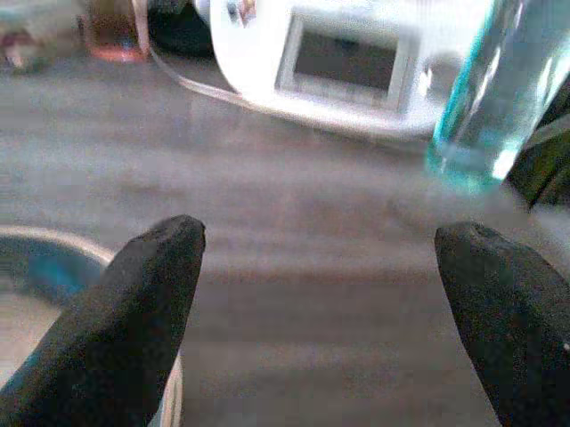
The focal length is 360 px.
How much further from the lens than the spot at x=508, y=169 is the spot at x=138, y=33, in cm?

12.3 centimeters

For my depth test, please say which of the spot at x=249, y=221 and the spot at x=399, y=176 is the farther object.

the spot at x=399, y=176

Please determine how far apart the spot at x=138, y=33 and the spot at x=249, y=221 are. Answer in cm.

33.7 centimeters

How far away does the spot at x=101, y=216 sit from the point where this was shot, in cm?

18.8 centimeters

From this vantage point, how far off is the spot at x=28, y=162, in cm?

21.5 centimeters

